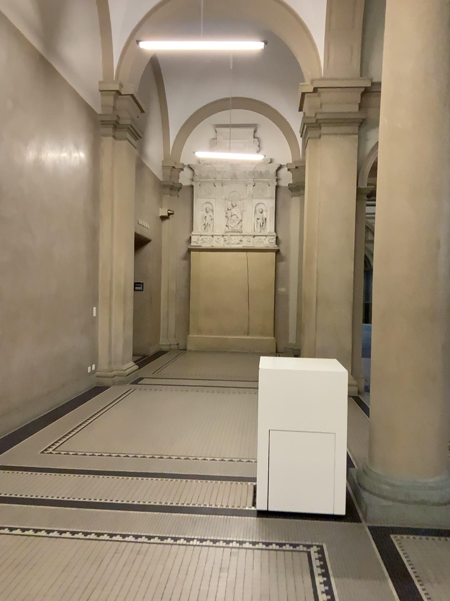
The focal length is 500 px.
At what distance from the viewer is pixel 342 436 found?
3.37 m

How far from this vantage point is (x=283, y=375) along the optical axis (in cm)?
341

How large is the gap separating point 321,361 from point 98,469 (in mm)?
2064

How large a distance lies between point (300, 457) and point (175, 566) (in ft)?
3.57

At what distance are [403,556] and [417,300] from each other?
1571 mm

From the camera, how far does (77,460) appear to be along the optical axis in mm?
4324

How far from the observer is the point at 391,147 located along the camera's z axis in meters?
3.43

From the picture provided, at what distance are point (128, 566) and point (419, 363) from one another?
219 cm

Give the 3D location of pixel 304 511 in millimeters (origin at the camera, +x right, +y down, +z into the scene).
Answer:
(532, 1436, 3369)

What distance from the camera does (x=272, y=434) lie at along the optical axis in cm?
340

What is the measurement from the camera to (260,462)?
3.41 meters

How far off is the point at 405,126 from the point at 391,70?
17.0 inches

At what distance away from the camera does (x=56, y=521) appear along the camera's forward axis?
10.6ft

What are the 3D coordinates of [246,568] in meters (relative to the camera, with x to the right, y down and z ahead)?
(0.11, 1.47, 2.73)

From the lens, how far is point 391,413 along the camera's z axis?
11.4 feet

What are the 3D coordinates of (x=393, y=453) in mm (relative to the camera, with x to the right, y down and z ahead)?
(1168, 1073, 3473)

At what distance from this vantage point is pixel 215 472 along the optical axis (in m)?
4.16
